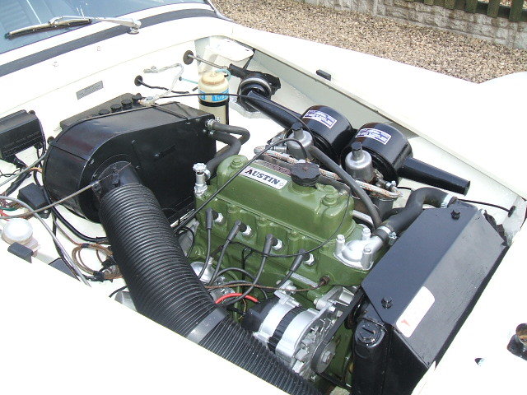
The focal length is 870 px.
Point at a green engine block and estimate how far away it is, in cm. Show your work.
Pixel: (282, 221)
Endpoints: (207, 190), (366, 272)
Apparent size = √((366 - 207)² + (272 - 190)²) = 179 px
Actual size ≈ 40.9 cm
Distance = focal length · actual size / apparent size = 870 · 40.9 / 179 = 198.8 cm
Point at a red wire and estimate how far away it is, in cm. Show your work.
Pixel: (234, 296)
Endpoints: (217, 298), (257, 299)
Apparent size = √((257 - 217)² + (299 - 298)²) = 40 px
Actual size ≈ 9.0 cm
Distance = focal length · actual size / apparent size = 870 · 9.0 / 40 = 195.8 cm
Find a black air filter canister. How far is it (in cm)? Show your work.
Pixel: (384, 147)
Endpoints: (361, 127), (402, 165)
Apparent size = √((402 - 361)² + (165 - 127)²) = 56 px
Actual size ≈ 13.7 cm
Distance = focal length · actual size / apparent size = 870 · 13.7 / 56 = 212.8 cm
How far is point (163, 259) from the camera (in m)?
1.83
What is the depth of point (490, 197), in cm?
224.1
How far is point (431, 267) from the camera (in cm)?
178.5
